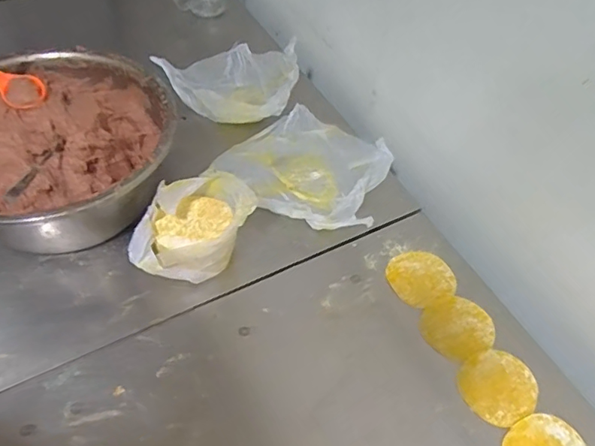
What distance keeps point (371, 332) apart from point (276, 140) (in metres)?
0.32

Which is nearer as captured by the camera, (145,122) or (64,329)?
(64,329)

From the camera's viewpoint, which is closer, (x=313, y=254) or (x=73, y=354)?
(x=73, y=354)

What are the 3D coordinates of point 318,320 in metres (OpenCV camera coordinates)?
(0.024, 0.110, 0.584)

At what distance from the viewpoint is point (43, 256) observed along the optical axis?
61.7cm

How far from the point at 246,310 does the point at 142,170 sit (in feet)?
0.63

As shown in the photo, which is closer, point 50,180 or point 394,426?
point 394,426

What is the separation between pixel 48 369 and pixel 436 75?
24.05 inches

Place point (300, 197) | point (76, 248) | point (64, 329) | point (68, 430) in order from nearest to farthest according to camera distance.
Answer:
point (68, 430)
point (64, 329)
point (76, 248)
point (300, 197)

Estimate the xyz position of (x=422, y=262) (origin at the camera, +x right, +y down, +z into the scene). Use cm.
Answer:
(15.6, 4.9, 63.6)

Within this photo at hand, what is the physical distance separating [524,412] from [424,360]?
0.11 m

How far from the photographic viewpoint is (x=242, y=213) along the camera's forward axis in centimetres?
56.4

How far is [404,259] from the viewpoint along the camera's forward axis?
639 millimetres

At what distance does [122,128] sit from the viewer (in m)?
0.65

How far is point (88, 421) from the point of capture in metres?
0.50

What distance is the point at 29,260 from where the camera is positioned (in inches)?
24.23

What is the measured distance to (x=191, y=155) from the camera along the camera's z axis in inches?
28.10

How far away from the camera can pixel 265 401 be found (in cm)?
53.0

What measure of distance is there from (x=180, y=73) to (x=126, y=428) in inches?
20.07

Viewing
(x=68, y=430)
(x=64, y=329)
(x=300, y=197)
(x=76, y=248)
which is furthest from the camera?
(x=300, y=197)

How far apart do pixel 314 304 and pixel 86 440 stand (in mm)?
266

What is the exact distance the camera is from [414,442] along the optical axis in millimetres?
511

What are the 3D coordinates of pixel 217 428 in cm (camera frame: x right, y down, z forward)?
(-7.8, 20.2, 51.1)
